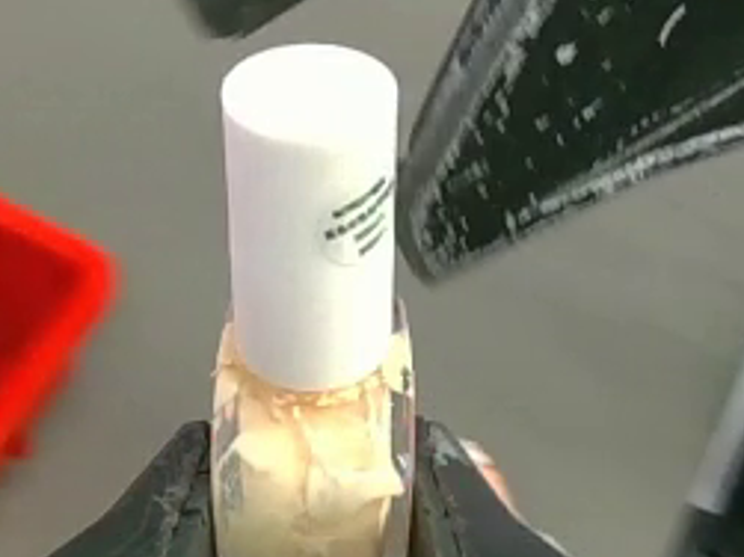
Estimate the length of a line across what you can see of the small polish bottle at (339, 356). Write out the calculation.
Actual span ≈ 2.0 cm
Edges: (221, 353), (410, 359)
Apparent span = √((410 − 221)² + (359 − 353)²) = 189 px
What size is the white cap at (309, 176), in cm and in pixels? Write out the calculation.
Actual span ≈ 3.3 cm
Edges: (309, 45), (309, 389)
Apparent span = 389 − 45 = 344 px
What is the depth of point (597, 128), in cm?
12.1
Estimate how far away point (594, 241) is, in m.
0.654
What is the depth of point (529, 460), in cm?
56.6
